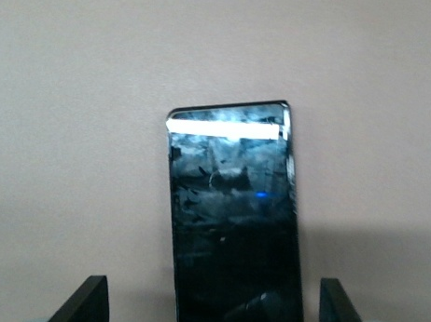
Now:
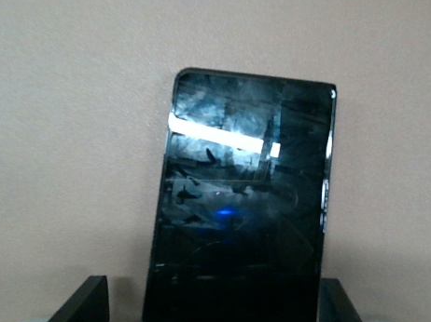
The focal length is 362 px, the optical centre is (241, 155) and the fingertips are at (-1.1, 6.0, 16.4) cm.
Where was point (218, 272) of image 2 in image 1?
[223, 255]
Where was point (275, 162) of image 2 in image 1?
[250, 167]
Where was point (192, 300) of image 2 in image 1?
[207, 275]
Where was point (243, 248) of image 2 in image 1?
[238, 236]
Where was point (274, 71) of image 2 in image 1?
[241, 96]
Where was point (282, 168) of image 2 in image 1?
[256, 171]
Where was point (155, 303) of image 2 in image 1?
[182, 283]
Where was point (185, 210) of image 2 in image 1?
[191, 214]
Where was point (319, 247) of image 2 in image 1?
[294, 226]
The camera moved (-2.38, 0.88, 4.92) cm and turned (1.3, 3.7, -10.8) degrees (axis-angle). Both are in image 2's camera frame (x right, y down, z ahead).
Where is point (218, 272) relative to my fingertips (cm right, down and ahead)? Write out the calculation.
Same point in image 1: (223, 255)
Lens distortion: small
Corrected for the turn = (223, 255) rotated by (-1.3, -3.7, 10.8) degrees = (180, 257)
Shift in x = 180 - 218 = -38 px
Pixels from centre = 180 - 241 = -61 px
Depth = (focal length · move right - pixels from centre · move ahead) / shift = (362 · (-2.38) - (-61) · 4.92) / (-38) = (-861.56 - (-300.12)) / (-38) = -561.44 / (-38) = 14.8 cm
Right of the camera = (x - centre x) · depth / focal length = (218 - 241) · 14.8 / 362 = -0.9 cm
Down from the camera = (y - centre y) · depth / focal length = (272 - 155) · 14.8 / 362 = 4.8 cm
From the fingertips = (right, down, depth) - fingertips = (-0.9, 4.8, 14.8) - (-1.1, 6.0, 16.4) = (0.2, -1.2, -1.6) cm
Is that point where the fingertips would close? maybe
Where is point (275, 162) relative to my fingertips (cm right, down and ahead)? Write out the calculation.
Same point in image 1: (250, 167)
Lens distortion: small
Corrected for the turn = (250, 167) rotated by (-1.3, -3.7, 10.8) degrees = (224, 174)
Shift in x = 224 - 275 = -51 px
Pixels from centre = 224 - 241 = -17 px
Depth = (focal length · move right - pixels from centre · move ahead) / shift = (362 · (-2.38) - (-17) · 4.92) / (-51) = (-861.56 - (-83.64)) / (-51) = -777.92 / (-51) = 15.3 cm
Right of the camera = (x - centre x) · depth / focal length = (275 - 241) · 15.3 / 362 = 1.4 cm
Down from the camera = (y - centre y) · depth / focal length = (162 - 155) · 15.3 / 362 = 0.3 cm
From the fingertips = (right, down, depth) - fingertips = (1.4, 0.3, 15.3) - (-1.1, 6.0, 16.4) = (2.5, -5.7, -1.1) cm
Is that point where the fingertips would close? no
